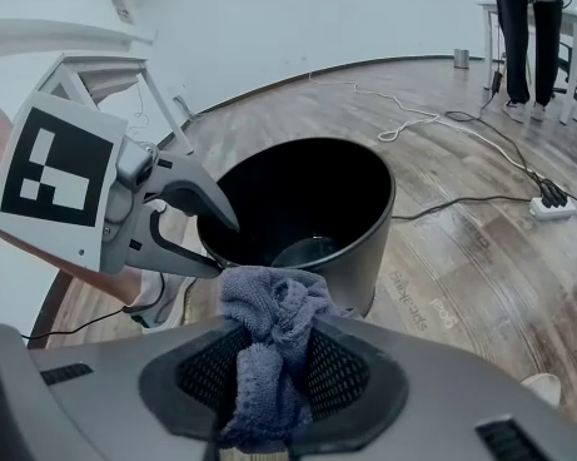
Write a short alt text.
Two grippers work at a black bin, one of them holding a crumpled cloth.
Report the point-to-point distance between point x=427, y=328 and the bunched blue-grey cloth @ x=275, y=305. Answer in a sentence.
My estimate is 33.0 centimeters.
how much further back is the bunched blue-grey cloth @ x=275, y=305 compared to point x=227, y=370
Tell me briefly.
About 2.1 centimeters further away.
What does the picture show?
A gripper holds a bunched blue-grey cloth beside a dark open bin on a wood-look floor, with a second gripper bearing a black-and-white marker at the left and a person standing in the background.
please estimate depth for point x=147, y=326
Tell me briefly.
Maybe 31.0 centimeters.
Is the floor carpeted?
No, the floor has a wood-plank look.
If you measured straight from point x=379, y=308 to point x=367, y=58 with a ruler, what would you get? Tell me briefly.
About 402.5 centimeters, straight-line.
